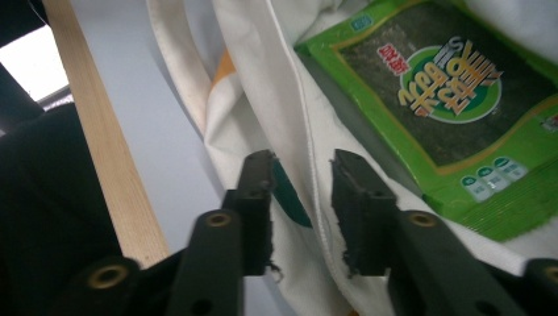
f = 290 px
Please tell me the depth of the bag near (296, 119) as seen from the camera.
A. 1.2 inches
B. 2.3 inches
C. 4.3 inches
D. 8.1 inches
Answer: C
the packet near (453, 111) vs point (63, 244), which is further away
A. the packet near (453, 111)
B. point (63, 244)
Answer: B
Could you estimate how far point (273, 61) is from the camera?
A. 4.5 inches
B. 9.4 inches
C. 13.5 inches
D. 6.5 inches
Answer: A
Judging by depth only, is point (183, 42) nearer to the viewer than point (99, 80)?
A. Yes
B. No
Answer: A
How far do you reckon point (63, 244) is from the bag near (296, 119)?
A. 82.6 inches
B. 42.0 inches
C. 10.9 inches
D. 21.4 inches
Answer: C
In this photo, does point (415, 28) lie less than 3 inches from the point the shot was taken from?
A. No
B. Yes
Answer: A
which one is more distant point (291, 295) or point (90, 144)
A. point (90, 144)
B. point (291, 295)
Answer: A
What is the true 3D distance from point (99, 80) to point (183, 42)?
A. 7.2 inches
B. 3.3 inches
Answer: B
